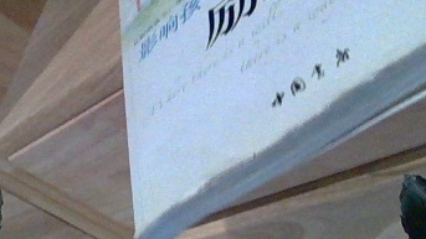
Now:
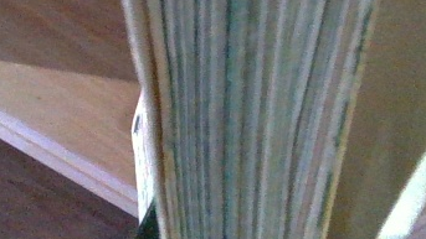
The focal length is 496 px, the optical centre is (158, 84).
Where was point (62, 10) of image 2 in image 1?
out of view
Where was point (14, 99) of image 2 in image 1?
out of view
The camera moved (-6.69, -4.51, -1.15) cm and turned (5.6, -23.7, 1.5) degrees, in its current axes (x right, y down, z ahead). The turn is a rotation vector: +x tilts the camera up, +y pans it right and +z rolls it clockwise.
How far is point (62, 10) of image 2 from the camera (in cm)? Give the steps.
In image 1: out of view, so can't triangulate
Estimated depth ≈ 44.9 cm
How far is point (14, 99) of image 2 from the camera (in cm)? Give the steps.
In image 1: out of view, so can't triangulate
Estimated depth ≈ 37.7 cm
